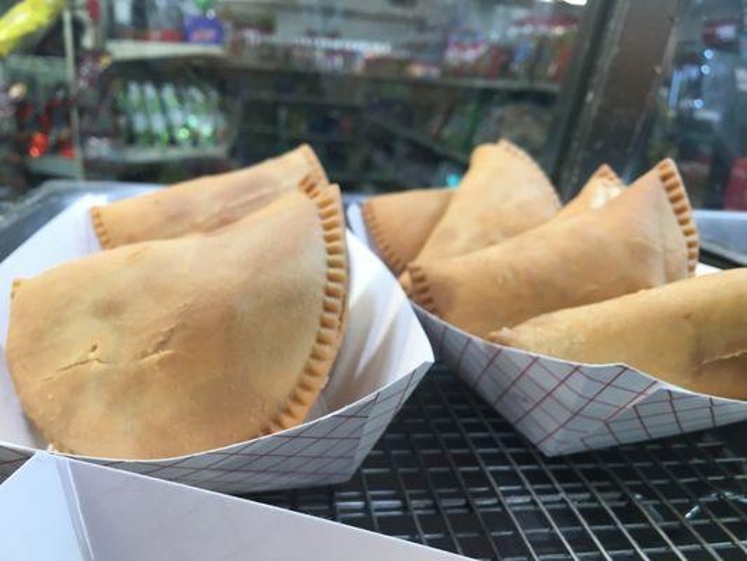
Prompt: Give me the depth of the blurred background shelf at (161, 154).
[A] 6.98 m
[B] 0.67 m
[C] 1.46 m
[D] 3.19 m
Response: D

